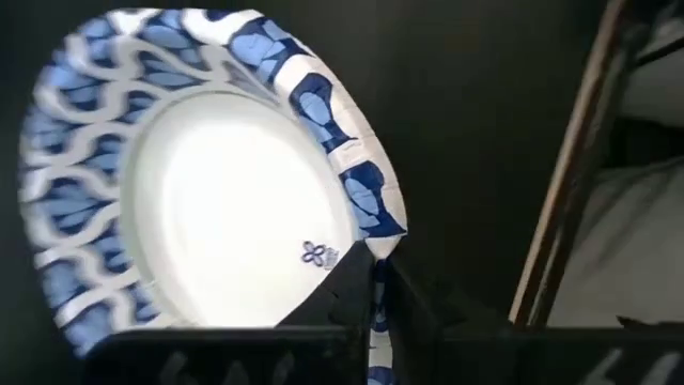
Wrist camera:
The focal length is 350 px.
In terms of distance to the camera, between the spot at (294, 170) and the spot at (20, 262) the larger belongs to the spot at (20, 262).
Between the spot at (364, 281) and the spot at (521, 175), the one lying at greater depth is the spot at (521, 175).
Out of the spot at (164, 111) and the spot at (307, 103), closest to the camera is the spot at (307, 103).
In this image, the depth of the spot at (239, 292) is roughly 7.1 inches.
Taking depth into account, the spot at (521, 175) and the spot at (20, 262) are 12.3 inches apart.
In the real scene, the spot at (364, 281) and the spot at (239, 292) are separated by 4.8 inches, point to point.
